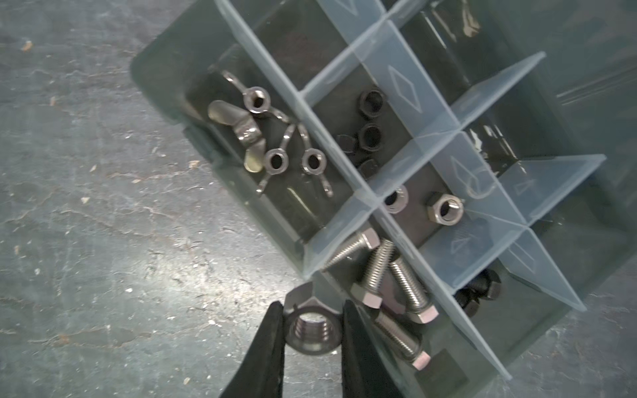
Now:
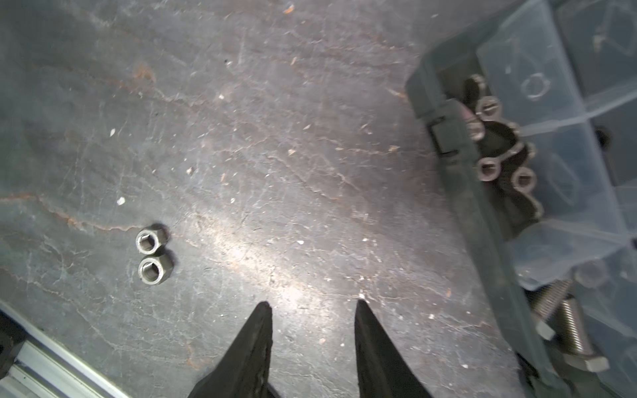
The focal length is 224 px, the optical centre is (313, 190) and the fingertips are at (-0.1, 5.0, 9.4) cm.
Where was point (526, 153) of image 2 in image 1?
[300, 135]
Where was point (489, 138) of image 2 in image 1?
[273, 127]
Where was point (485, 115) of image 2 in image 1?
[254, 108]
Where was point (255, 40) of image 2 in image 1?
[1, 90]
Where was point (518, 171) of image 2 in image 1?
[305, 155]
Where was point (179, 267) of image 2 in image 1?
out of view
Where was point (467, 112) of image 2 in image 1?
[237, 110]
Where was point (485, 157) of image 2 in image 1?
[271, 149]
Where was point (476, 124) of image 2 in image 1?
[249, 119]
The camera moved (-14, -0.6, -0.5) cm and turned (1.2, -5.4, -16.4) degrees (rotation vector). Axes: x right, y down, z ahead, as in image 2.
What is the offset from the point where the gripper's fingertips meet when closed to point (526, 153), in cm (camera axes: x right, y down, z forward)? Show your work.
In image 1: (300, 135)
Lens distortion: small
Without the rotation = (300, 135) rotated by (-1.2, 5.4, 16.4) degrees = (336, 141)
Shift in x = 336 − 526 = -190 px
Pixels from centre = 336 − 313 = 23 px
Depth = (focal length × move right − pixels from centre × move ahead) ÷ shift = (224 × (-14) − 23 × (-0.5)) ÷ (-190) = (-3136 − (-11.5)) ÷ (-190) = -3124.5 ÷ (-190) = 16.4 cm
Right of the camera ≈ 15.7 cm
Down from the camera ≈ -2.6 cm
From the fingertips = (right, down, depth) − fingertips = (15.7, -2.6, 16.4) − (-0.1, 5.0, 9.4) = (15.8, -7.6, 7.0) cm
Between the fingers? no
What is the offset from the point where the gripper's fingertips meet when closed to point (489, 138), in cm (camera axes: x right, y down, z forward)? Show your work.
In image 1: (273, 127)
Lens distortion: small
Without the rotation = (273, 127) rotated by (-1.2, 5.4, 16.4) degrees = (313, 127)
Shift in x = 313 − 489 = -176 px
Pixels from centre = 313 − 313 = 0 px
Depth = (focal length × move right − pixels from centre × move ahead) ÷ shift = (224 × (-14) − 0 × (-0.5)) ÷ (-176) = (-3136 − 0) ÷ (-176) = -3136 ÷ (-176) = 17.8 cm
Right of the camera ≈ 14.1 cm
Down from the camera ≈ -3.9 cm
From the fingertips = (right, down, depth) − fingertips = (14.1, -3.9, 17.8) − (-0.1, 5.0, 9.4) = (14.2, -8.9, 8.4) cm
Between the fingers? no
